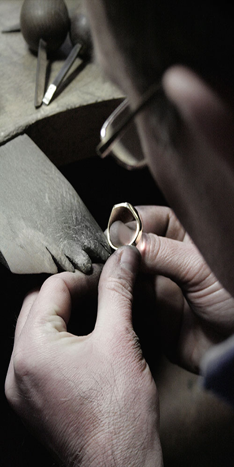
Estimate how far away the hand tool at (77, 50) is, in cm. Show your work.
Opposite edges: (80, 12), (47, 105)
Physical size across the view ≈ 7.4 cm
Apparent size = √((80 − 47)² + (105 − 12)²) = 99 px
Focal length ≈ 1120 px
Depth = focal length × physical size ÷ apparent size = 1120 × 7.4 ÷ 99 = 83.7 cm
